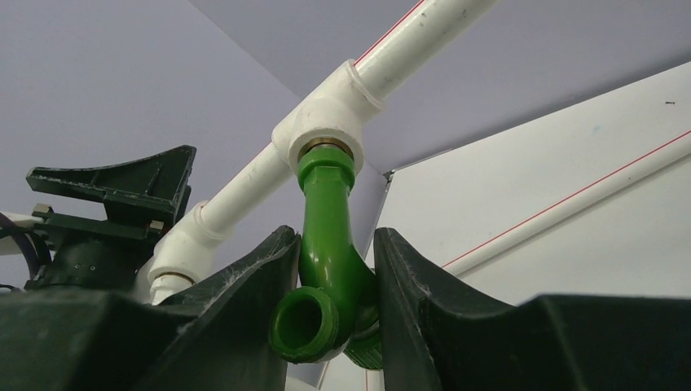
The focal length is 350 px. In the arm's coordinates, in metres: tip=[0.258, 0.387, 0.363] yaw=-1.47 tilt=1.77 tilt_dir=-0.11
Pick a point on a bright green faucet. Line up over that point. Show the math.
Bright green faucet: pixel (324, 322)
Spot straight below the gripper: (336, 236)
Error right in the image ≈ 0.005 m (measured parallel to the ground, though from here the point appears left of the landing spot)
Error up in the image ≈ -0.050 m
Image right, in the arm's axes = (cos(yaw), sin(yaw)) = (cos(-1.47), sin(-1.47)) = (0.101, -0.995)
Image up, in the arm's axes = (-sin(yaw), cos(yaw)) = (0.995, 0.101)
Move = error right × image right + error up × image up = 0.005 × (0.101, -0.995) + (-0.050) × (0.995, 0.101) = (-0.049, -0.010) m
Goal = tip + move = (0.258, 0.387) + (-0.049, -0.010) = (0.209, 0.377) m
Distance to move = √((-0.049)² + (-0.010)²) = 0.050 m
Lined up before the move (within 0.02 m)? 0.050 ≥ 0.02, so no
